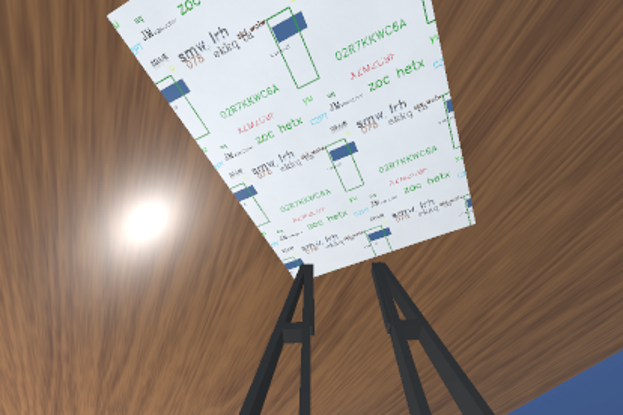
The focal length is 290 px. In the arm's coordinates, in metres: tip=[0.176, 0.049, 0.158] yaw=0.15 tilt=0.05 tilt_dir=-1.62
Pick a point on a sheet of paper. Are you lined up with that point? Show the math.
Sheet of paper: at (312, 83)
Where the gripper would land: (327, 136)
Error right in the image: about -0.012 m
Error up in the image: about 0.043 m
Image right, in the arm's axes = (cos(yaw), sin(yaw)) = (cos(0.15), sin(0.15)) = (0.989, 0.149)
Image up, in the arm's axes = (-sin(yaw), cos(yaw)) = (-0.149, 0.989)
Move = error right * image right + error up * image up = -0.012 * (0.989, 0.149) + 0.043 * (-0.149, 0.989) = (-0.018, 0.041) m
New position = tip + move = (0.176, 0.049) + (-0.018, 0.041) = (0.158, 0.090) m
Length of the move = sqrt((-0.018)^2 + 0.041^2) = 0.045 m
Lined up (within 0.02 m)? 0.045 >= 0.02, so no
